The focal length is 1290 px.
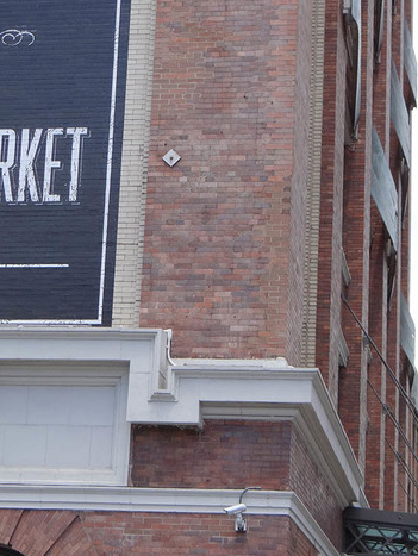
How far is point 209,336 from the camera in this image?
15.3 metres

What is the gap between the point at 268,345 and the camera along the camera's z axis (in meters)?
15.1

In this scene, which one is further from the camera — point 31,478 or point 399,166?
point 399,166

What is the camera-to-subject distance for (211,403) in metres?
14.8

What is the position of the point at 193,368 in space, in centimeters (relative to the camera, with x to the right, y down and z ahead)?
(-18, 104, 1478)

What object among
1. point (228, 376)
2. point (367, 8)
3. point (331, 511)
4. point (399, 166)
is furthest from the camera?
point (399, 166)

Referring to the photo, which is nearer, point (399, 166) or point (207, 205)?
point (207, 205)

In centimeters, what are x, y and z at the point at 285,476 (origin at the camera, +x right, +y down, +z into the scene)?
(87, 226, 1462)

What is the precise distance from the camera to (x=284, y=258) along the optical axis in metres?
15.4

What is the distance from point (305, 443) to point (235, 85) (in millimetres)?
4568

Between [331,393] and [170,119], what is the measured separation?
5.92 m

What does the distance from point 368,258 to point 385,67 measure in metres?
6.69

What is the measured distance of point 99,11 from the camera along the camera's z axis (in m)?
17.0

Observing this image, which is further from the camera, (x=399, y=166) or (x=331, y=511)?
(x=399, y=166)

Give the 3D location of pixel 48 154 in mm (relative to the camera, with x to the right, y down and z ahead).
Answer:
(-2047, -1576, 16515)

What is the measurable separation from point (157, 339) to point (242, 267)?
4.65 ft

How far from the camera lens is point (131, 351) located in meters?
15.0

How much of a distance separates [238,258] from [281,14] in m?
3.26

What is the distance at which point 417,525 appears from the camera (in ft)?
66.1

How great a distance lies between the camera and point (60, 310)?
15.8 meters

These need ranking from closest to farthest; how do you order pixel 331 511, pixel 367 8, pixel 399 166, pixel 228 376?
pixel 228 376, pixel 331 511, pixel 367 8, pixel 399 166

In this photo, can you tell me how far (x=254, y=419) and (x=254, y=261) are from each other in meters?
1.92

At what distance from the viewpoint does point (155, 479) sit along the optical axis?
48.5ft
